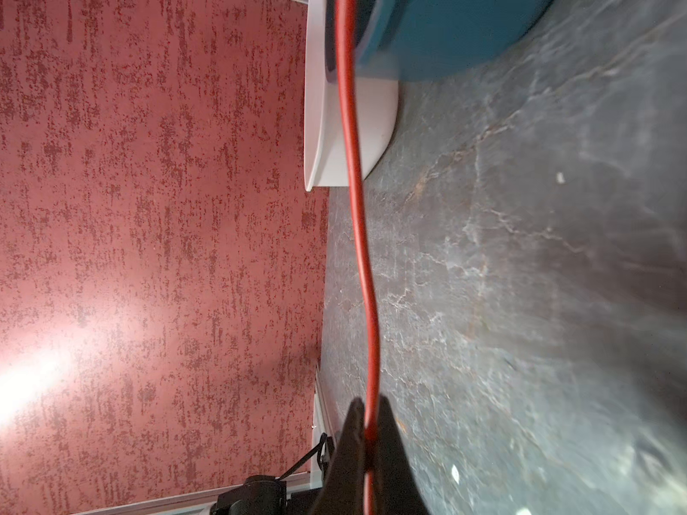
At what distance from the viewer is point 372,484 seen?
0.06 meters

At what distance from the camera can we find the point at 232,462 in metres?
0.70

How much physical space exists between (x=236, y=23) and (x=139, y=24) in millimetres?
159

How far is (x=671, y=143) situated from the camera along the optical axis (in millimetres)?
66

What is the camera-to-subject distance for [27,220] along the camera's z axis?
543 millimetres

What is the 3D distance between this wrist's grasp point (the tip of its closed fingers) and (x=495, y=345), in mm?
69

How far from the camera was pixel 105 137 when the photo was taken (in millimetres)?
544

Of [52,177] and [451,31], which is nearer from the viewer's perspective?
[451,31]

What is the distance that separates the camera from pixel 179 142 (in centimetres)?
56.8

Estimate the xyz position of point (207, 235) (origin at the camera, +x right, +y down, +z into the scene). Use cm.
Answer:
(-27.0, -4.2, 60.5)

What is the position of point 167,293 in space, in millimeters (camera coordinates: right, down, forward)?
(-347, 67, 608)

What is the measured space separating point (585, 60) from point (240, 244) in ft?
2.00

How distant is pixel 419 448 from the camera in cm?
19.3

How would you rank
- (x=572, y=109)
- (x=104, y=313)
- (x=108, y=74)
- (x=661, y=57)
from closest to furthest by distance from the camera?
1. (x=661, y=57)
2. (x=572, y=109)
3. (x=108, y=74)
4. (x=104, y=313)

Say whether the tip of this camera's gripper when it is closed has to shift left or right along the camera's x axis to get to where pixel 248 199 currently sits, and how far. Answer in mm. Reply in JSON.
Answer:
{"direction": "left", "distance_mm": 198}

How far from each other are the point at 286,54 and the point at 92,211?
45.4 cm

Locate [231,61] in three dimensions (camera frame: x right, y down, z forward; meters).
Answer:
(-0.210, -0.351, 0.561)

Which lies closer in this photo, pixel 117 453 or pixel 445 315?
pixel 445 315

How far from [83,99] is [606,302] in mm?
739

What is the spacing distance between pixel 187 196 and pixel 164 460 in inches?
21.00

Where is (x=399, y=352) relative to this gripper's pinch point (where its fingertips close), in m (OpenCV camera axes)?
(0.039, 0.022, 0.134)

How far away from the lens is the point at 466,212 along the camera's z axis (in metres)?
0.15

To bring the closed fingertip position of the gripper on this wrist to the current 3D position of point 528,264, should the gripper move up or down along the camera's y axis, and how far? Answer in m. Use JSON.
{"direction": "up", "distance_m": 0.046}

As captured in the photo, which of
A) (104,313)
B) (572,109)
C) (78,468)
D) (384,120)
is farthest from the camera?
(78,468)

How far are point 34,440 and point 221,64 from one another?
2.495ft

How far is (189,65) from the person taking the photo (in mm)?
550

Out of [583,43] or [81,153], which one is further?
[81,153]
